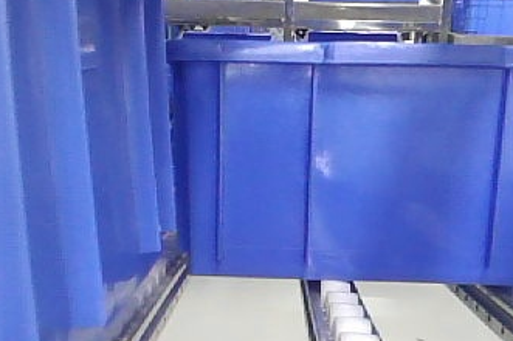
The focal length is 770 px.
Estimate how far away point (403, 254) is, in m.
0.59
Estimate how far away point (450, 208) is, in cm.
57.7
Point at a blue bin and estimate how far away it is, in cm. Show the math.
Position in the image: (352, 160)
Edges: (406, 279), (414, 45)
Apparent span = sqrt((414 - 406)^2 + (279 - 45)^2) = 234 px
Actual span ≈ 17.4 cm
Depth = focal length * actual span / apparent span = 770 * 17.4 / 234 = 57.3 cm
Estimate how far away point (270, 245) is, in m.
0.60
